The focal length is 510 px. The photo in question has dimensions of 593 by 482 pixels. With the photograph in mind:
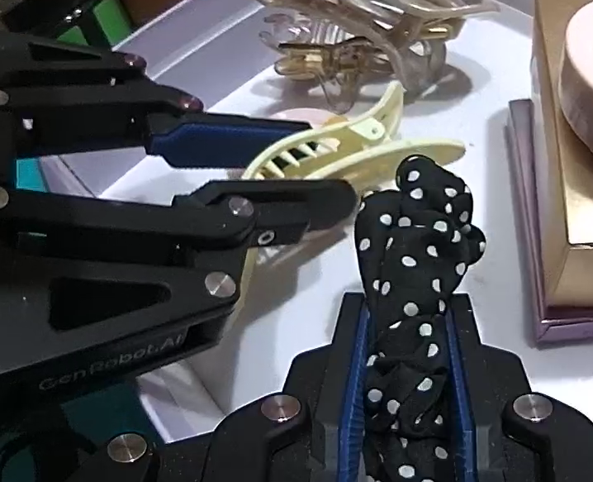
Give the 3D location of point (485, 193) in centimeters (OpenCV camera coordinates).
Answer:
(6.6, -1.6, 17.0)

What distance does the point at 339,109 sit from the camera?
0.692 feet

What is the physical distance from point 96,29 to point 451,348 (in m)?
0.245

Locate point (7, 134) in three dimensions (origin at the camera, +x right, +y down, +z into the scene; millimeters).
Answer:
(-74, -23, 111)

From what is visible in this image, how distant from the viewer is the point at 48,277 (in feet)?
0.300

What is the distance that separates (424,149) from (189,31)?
11.9 cm

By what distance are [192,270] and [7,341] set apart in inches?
1.73

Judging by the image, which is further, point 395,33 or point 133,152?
point 133,152

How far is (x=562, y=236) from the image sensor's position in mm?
101

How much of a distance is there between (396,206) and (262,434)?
0.220ft

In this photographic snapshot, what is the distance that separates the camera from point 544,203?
0.129 metres

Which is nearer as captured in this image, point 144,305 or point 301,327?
point 144,305

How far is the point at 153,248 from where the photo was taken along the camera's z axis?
0.114 metres

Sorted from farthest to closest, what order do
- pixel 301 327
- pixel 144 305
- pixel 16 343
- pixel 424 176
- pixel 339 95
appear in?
pixel 339 95
pixel 301 327
pixel 424 176
pixel 144 305
pixel 16 343

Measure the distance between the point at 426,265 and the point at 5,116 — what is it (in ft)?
0.366

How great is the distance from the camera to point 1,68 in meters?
0.126

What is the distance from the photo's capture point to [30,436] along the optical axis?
173mm

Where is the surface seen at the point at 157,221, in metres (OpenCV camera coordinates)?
(-0.032, -0.004, 0.114)

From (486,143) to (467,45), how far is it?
0.199ft

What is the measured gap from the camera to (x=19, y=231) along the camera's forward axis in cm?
9.9

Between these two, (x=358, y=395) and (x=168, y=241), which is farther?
(x=168, y=241)

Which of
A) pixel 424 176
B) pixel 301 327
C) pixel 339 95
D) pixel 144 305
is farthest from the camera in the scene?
pixel 339 95

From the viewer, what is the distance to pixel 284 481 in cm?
7.0
